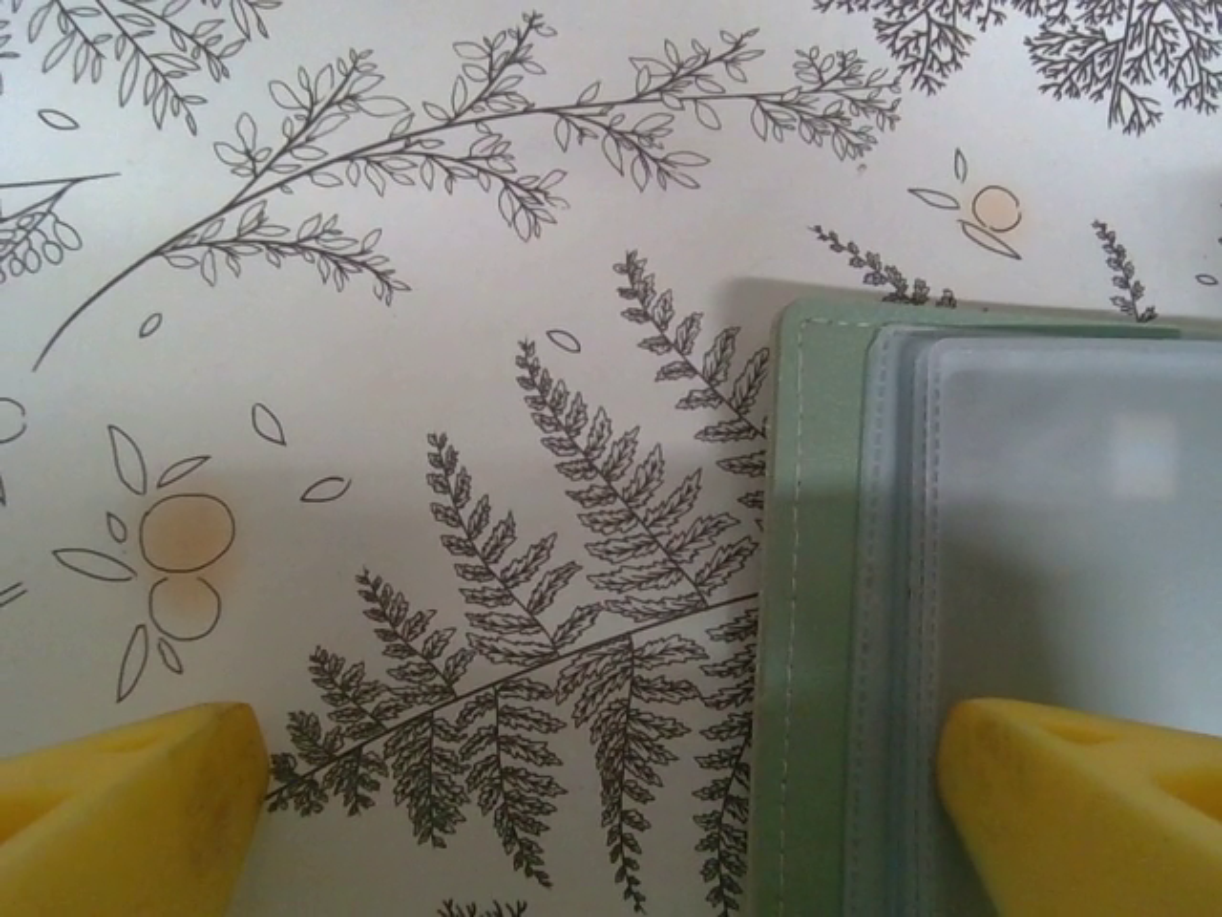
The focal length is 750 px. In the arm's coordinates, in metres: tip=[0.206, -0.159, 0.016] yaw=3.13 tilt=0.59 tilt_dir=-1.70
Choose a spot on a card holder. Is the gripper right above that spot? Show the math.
Card holder: at (821, 633)
Going straight down, the gripper lands at: (627, 720)
Gap right in the picture: about 0.024 m
Gap up in the picture: about 0.011 m
Picture right, in the arm's axes = (cos(yaw), sin(yaw)) = (cos(3.13), sin(3.13)) = (-1.000, 0.012)
Picture up, in the arm's axes = (-sin(yaw), cos(yaw)) = (-0.012, -1.000)
Move = gap right * picture right + gap up * picture up = 0.024 * (-1.000, 0.012) + 0.011 * (-0.012, -1.000) = (-0.024, -0.011) m
Target = tip + move = (0.206, -0.159) + (-0.024, -0.011) = (0.182, -0.170) m
Distance to move = sqrt((-0.024)^2 + (-0.011)^2) = 0.026 m
Lined up (within 0.02 m)? 0.026 >= 0.02, so no
